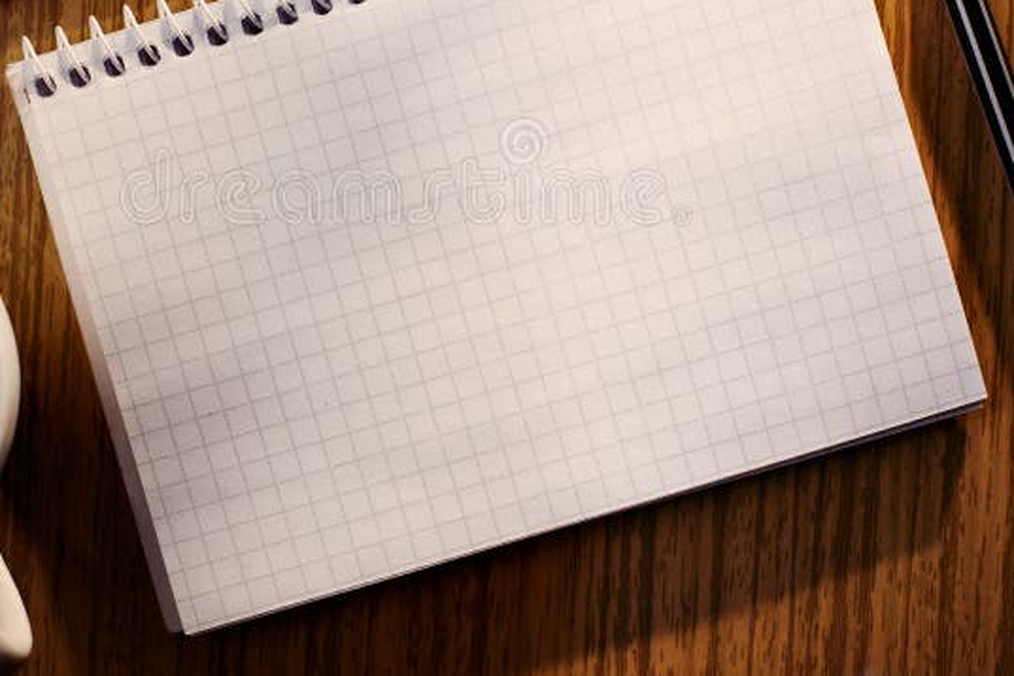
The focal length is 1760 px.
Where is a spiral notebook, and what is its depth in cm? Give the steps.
Location: (499, 227)
Edges: (91, 348), (899, 106)
Apparent size = √((899 - 91)² + (348 - 106)²) = 843 px
Physical size ≈ 15.2 cm
Distance from the camera = focal length · physical size / apparent size = 1760 · 15.2 / 843 = 31.7 cm
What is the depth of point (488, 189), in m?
0.315
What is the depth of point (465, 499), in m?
0.315
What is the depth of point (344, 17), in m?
0.316
